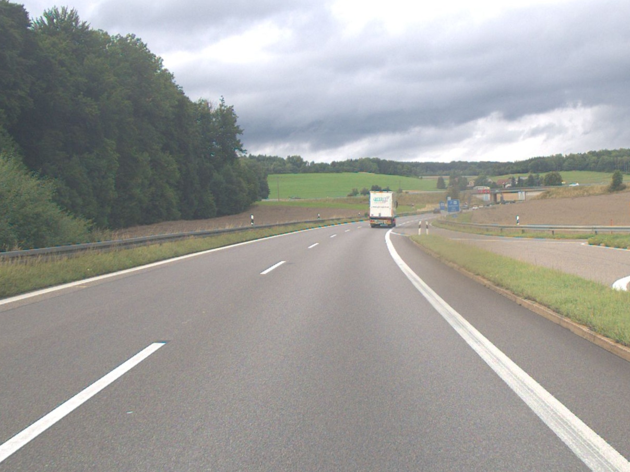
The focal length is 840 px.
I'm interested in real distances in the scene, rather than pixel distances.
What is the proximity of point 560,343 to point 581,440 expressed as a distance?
4.45 metres

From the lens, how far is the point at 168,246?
3085cm

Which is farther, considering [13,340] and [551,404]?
[13,340]

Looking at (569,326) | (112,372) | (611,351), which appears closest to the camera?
(112,372)

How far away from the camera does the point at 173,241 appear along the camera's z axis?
106 ft

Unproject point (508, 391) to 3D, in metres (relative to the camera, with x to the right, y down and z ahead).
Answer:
(1.71, 1.31, 7.39)

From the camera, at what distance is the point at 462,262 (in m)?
23.9

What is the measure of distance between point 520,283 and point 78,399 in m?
10.4

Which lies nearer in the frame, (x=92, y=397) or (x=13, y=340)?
(x=92, y=397)

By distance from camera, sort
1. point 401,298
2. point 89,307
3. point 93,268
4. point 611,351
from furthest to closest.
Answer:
1. point 93,268
2. point 401,298
3. point 89,307
4. point 611,351

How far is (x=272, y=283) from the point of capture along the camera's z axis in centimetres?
1883

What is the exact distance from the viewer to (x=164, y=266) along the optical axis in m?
25.3

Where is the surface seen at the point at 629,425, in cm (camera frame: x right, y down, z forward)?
(231, 133, 612)

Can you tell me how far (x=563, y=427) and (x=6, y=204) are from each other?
1607 centimetres

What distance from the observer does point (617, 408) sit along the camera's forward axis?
6721 mm

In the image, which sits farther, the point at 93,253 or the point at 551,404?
the point at 93,253

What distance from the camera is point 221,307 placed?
1421 centimetres

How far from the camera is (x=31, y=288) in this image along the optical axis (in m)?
17.3

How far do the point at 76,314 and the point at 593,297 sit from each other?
7923 millimetres

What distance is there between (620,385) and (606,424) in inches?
63.7

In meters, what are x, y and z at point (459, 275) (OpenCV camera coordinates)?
(3.81, 0.99, 22.06)

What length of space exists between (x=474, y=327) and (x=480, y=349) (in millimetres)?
1926

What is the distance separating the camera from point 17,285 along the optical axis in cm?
1668
